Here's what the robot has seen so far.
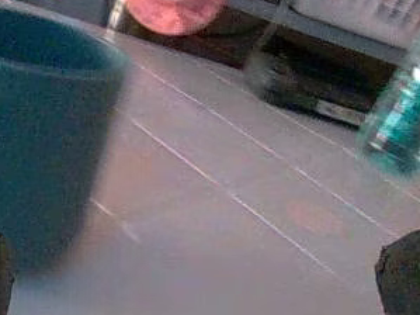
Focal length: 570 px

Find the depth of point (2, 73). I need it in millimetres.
186 millimetres
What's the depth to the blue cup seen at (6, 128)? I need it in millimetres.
196 millimetres
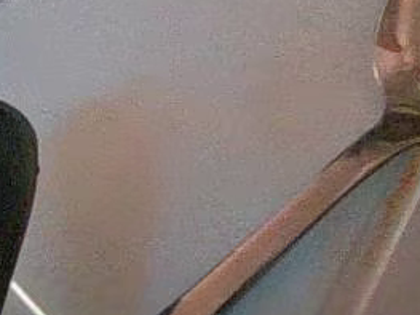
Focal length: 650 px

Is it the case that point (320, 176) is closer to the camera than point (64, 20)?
yes
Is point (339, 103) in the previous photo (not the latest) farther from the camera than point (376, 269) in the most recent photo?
yes
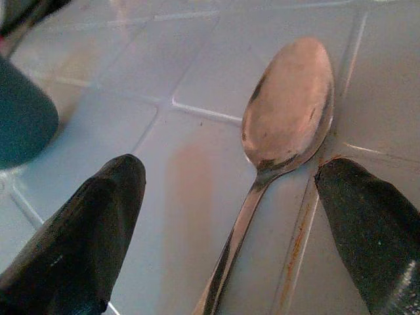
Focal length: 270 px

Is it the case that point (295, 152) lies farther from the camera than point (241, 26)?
no
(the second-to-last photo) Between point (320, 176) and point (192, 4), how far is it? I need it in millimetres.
53 millimetres
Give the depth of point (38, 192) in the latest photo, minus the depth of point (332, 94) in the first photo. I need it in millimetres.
-425 millimetres
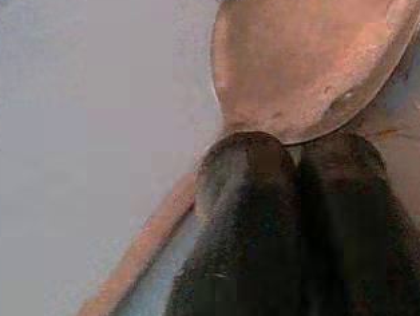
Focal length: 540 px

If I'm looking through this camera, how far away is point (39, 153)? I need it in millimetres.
127 millimetres
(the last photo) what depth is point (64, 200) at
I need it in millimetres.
119 millimetres
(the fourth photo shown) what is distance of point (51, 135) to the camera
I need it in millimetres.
127 millimetres
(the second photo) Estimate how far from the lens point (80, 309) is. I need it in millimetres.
107 millimetres
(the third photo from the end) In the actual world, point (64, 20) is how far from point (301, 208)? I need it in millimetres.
74 millimetres
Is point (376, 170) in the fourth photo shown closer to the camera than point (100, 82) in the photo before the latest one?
yes
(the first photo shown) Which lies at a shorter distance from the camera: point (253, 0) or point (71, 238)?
point (71, 238)
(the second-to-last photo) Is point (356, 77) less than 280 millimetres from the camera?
yes
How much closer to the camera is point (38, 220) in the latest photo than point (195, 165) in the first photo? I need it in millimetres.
266 millimetres
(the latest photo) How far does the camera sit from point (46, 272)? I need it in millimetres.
114 millimetres
